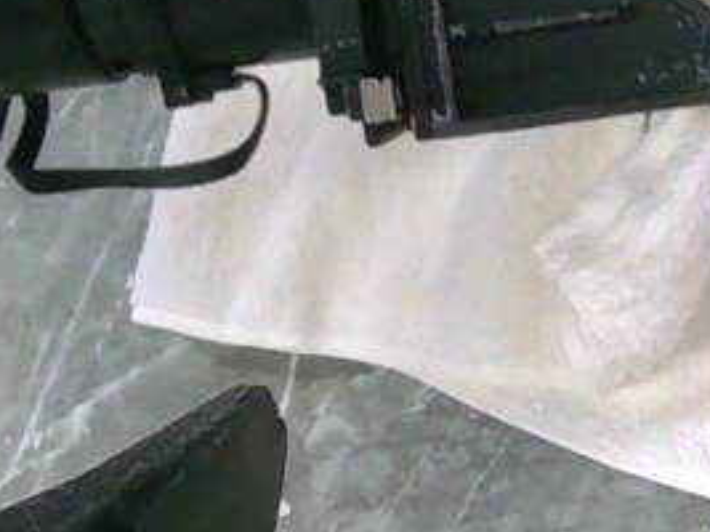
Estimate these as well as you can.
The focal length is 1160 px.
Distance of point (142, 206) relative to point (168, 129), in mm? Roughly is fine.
It comes to 34 mm.

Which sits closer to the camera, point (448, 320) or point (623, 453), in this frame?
Point (623, 453), it seems.

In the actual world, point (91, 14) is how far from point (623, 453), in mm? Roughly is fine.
Around 185 mm, point to point.

